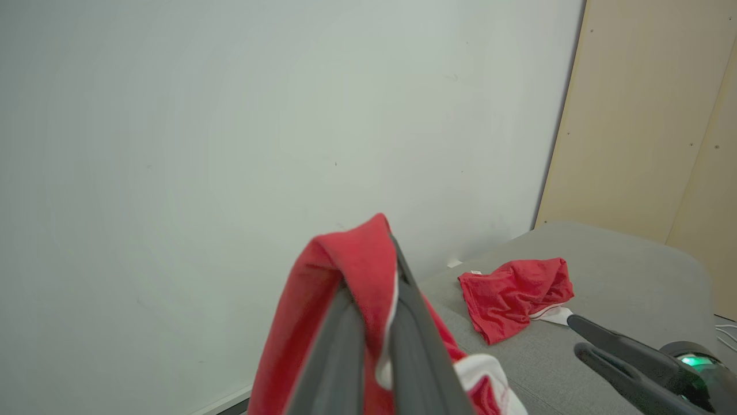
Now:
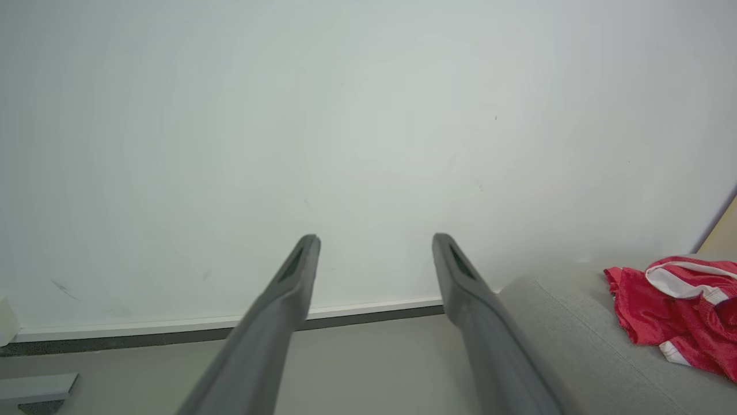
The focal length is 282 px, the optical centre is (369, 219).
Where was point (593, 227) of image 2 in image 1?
[451, 230]
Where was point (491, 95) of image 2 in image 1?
[324, 146]
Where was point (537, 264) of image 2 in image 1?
[417, 276]
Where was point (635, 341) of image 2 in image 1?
[489, 342]
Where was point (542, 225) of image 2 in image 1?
[409, 243]
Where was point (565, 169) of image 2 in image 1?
[412, 192]
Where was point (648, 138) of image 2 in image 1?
[468, 150]
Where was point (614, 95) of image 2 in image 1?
[431, 124]
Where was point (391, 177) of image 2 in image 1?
[243, 246]
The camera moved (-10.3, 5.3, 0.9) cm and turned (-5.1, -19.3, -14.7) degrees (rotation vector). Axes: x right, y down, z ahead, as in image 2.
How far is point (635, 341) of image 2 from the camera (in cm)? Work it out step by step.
Same point in image 1: (489, 342)
Lens distortion: too large to triangulate
Estimated depth ≈ 41.0 cm
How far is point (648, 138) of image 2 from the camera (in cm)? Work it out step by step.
Same point in image 1: (468, 150)
Lens distortion: too large to triangulate
Estimated depth ≈ 79.6 cm
